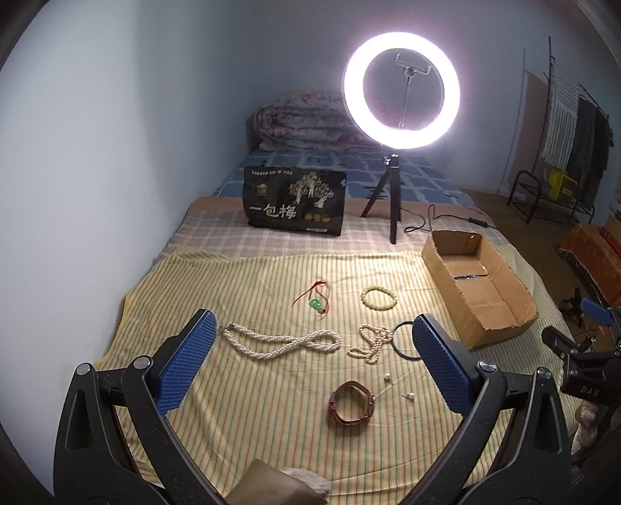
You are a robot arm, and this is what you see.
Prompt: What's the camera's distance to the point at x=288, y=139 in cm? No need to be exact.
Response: It's about 113 centimetres away.

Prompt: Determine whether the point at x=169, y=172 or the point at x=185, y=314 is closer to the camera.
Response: The point at x=185, y=314 sits closer.

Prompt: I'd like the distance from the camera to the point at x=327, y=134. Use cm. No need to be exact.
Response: Estimated at 113 centimetres.

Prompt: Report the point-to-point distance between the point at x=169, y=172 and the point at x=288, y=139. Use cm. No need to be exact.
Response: It comes to 77 centimetres.

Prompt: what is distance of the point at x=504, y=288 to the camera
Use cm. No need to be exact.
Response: The depth is 37 centimetres.

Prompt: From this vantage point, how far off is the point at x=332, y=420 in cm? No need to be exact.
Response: It's about 24 centimetres away.

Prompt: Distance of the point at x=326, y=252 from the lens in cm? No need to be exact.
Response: Around 49 centimetres.

